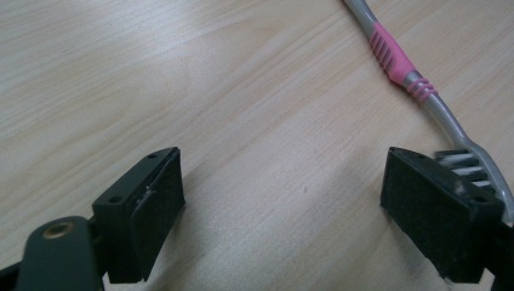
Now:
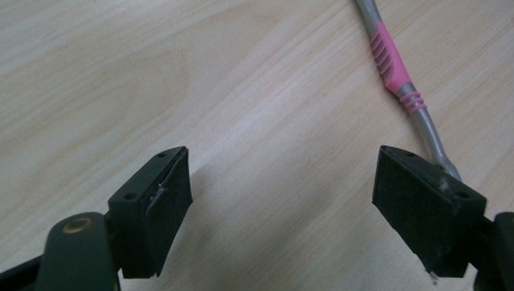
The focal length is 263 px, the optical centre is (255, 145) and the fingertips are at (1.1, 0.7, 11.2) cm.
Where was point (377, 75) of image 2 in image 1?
[380, 71]
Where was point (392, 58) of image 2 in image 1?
[392, 50]
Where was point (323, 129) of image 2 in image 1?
[327, 121]
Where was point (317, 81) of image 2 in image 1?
[317, 79]
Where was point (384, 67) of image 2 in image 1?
[386, 60]
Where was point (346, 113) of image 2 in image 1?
[350, 106]
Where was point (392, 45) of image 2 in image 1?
[391, 39]
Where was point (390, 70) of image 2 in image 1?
[393, 62]
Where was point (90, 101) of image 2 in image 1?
[93, 102]
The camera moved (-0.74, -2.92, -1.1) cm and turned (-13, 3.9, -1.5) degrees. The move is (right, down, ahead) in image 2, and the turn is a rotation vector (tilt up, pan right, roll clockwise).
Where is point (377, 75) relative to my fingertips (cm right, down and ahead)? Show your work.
Match in image 1: (380, 71)
Lens distortion: small
Without the rotation = (380, 71) rotated by (13, -3.9, 1.5) degrees = (372, 8)
Disparity in y = 8 − 75 = -67 px
Pixels from centre = 8 − 145 = -137 px
Depth = (focal length × move down − pixels from centre × move ahead) / disparity = (263 × (-2.92) − (-137) × (-1.1)) / (-67) = (-767.96 − 150.7) / (-67) = -918.66 / (-67) = 13.7 cm
Right of the camera = (x − centre x) × depth / focal length = (377 − 255) × 13.7 / 263 = 6.4 cm
Down from the camera = (y − centre y) × depth / focal length = (75 − 145) × 13.7 / 263 = -3.6 cm
From the fingertips = (right, down, depth) − fingertips = (6.4, -3.6, 13.7) − (1.1, 0.7, 11.2) = (5.3, -4.3, 2.5) cm
Between the fingers? no
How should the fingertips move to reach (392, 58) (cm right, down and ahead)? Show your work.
Match in image 1: (392, 50)
Lens distortion: small
Without the rotation = (392, 50) rotated by (13, -3.9, 1.5) degrees = (387, -16)
Disparity in y = -16 − 58 = -74 px
Pixels from centre = -16 − 145 = -161 px
Depth = (focal length × move down − pixels from centre × move ahead) / disparity = (263 × (-2.92) − (-161) × (-1.1)) / (-74) = (-767.96 − 177.1) / (-74) = -945.06 / (-74) = 12.8 cm
Right of the camera = (x − centre x) × depth / focal length = (392 − 255) × 12.8 / 263 = 6.7 cm
Down from the camera = (y − centre y) × depth / focal length = (58 − 145) × 12.8 / 263 = -4.2 cm
From the fingertips = (right, down, depth) − fingertips = (6.7, -4.2, 12.8) − (1.1, 0.7, 11.2) = (5.6, -4.9, 1.6) cm
Between the fingers? no
